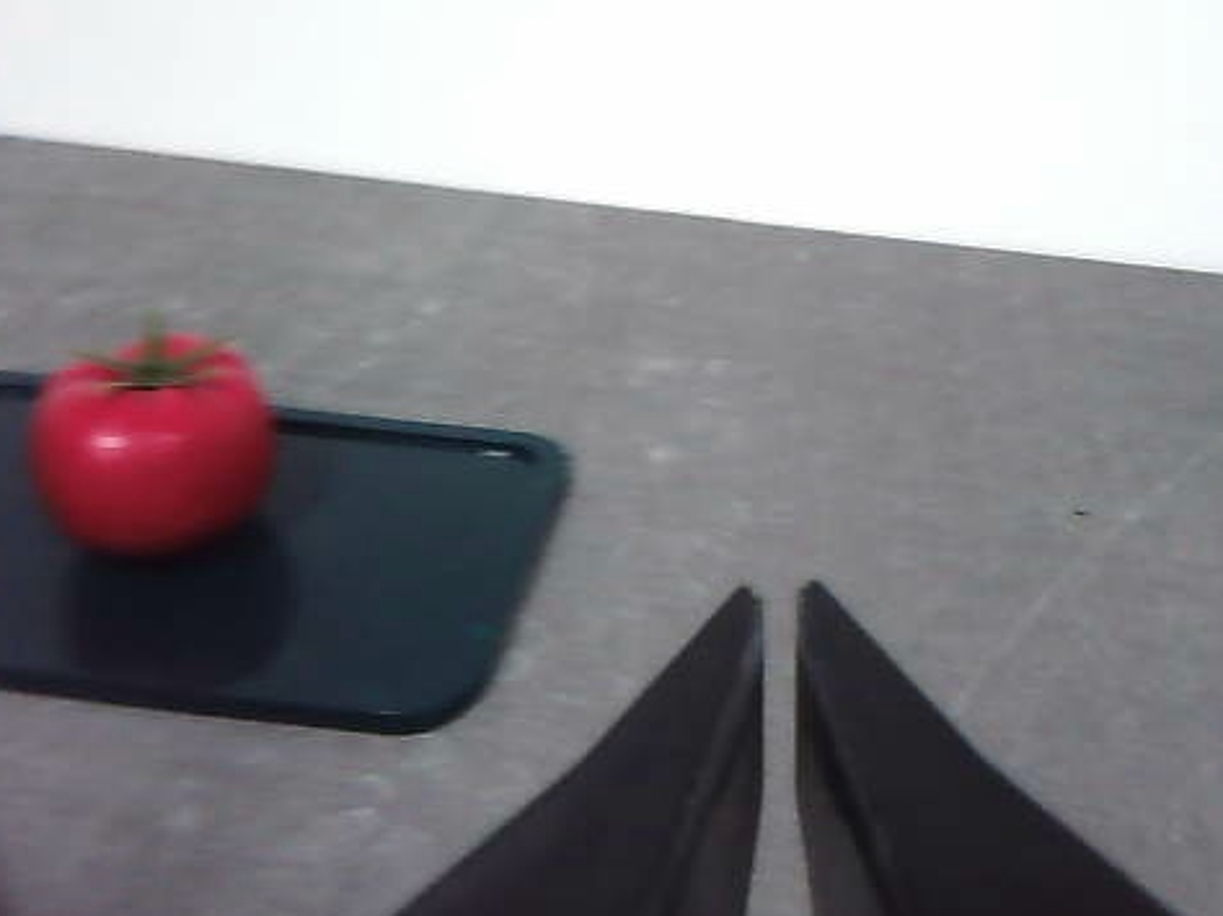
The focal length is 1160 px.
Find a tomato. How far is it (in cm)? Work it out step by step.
Position in the image: (151, 438)
Opposite edges: (113, 354), (193, 542)
Size in the image = √((193 − 113)² + (542 − 354)²) = 204 px
Real size ≈ 7.3 cm
Depth = focal length × real size / size in the image = 1160 × 7.3 / 204 = 41.5 cm
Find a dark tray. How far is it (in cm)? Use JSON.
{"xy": [358, 606], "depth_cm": 40.9}
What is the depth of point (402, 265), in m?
0.66
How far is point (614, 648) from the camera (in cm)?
41.1
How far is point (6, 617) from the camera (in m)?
0.39
